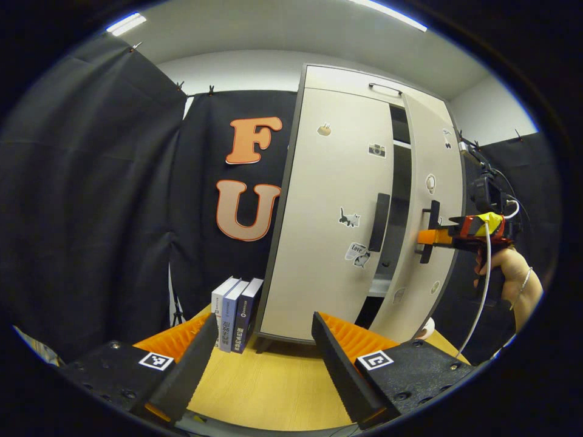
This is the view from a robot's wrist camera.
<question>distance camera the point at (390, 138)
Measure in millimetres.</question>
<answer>440</answer>
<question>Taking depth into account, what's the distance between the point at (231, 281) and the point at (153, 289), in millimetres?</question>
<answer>570</answer>
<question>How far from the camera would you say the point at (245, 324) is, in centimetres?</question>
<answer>47.2</answer>
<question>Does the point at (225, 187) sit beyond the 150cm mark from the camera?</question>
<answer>no</answer>
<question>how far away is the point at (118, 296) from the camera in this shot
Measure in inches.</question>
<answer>20.1</answer>
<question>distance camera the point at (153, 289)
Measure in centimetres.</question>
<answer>75.4</answer>
